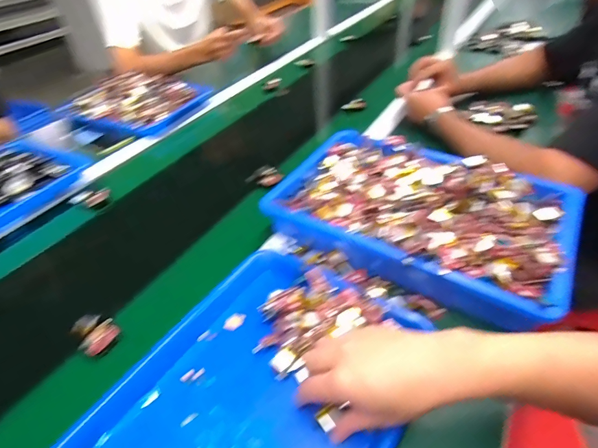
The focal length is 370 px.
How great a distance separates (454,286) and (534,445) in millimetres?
332

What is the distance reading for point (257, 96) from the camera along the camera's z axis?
3.260 feet

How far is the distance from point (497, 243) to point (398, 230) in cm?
11.2

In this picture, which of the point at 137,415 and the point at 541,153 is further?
the point at 541,153

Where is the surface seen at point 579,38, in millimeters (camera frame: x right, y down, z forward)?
(529, -350, 702)

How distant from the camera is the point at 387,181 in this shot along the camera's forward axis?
552mm

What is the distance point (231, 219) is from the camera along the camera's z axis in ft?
2.355

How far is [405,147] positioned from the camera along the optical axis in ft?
1.940

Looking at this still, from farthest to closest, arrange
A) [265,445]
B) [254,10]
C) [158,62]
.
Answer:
[254,10] → [158,62] → [265,445]

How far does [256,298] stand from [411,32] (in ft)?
6.306

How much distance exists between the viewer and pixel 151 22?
109.8cm

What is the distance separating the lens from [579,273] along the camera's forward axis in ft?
2.519

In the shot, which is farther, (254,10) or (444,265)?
(254,10)

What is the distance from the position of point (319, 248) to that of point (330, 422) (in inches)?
8.71

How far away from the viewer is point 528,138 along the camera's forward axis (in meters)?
0.736

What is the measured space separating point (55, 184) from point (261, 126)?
120.3cm

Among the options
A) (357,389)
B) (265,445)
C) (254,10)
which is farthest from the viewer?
(254,10)

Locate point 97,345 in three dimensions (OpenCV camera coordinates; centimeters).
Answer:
(-22.9, 13.8, 42.2)

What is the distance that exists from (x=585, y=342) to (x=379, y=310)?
186mm

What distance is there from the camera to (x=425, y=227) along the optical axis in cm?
45.3

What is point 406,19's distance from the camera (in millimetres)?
1868

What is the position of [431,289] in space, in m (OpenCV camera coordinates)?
(0.157, 0.078, 0.442)

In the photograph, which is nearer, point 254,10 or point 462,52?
point 462,52
